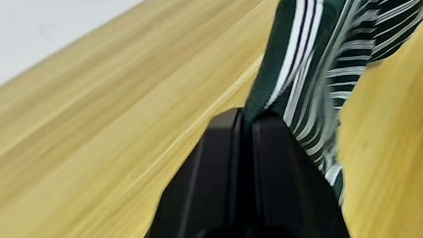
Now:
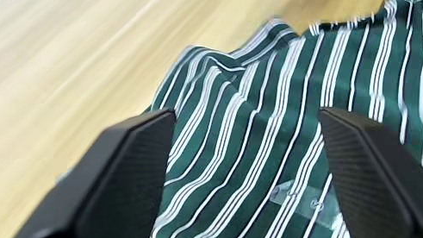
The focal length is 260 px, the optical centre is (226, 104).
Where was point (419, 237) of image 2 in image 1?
on the gripper
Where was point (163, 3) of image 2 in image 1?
hidden
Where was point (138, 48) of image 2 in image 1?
hidden
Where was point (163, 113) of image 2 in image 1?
on the gripper
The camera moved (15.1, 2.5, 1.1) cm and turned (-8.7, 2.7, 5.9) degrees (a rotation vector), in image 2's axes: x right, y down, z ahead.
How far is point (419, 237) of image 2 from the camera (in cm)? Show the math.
Same point in image 1: it moves with the camera, so can't triangulate
Depth by eye ~ 4.8 cm
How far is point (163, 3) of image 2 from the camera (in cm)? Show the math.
Same point in image 1: hidden, so can't triangulate
Depth by eye ~ 42.4 cm
